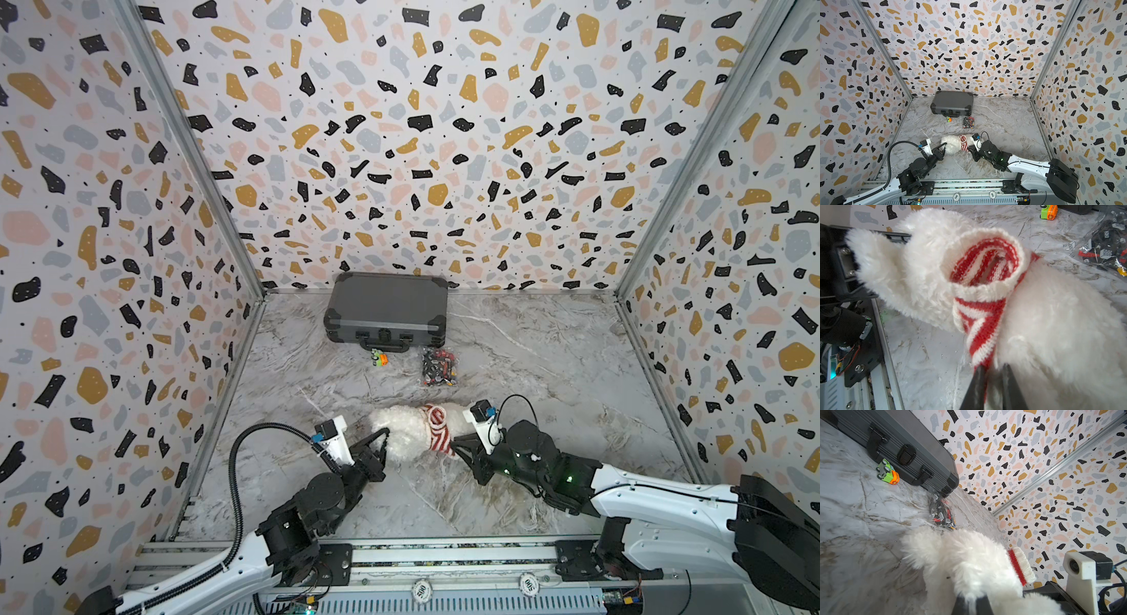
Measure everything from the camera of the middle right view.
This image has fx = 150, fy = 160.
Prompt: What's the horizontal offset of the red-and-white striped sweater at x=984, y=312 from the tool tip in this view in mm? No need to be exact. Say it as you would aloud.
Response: four millimetres left

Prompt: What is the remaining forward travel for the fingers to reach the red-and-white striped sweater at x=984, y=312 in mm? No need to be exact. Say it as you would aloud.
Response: ten millimetres

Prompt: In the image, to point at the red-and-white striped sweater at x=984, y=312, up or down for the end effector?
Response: up

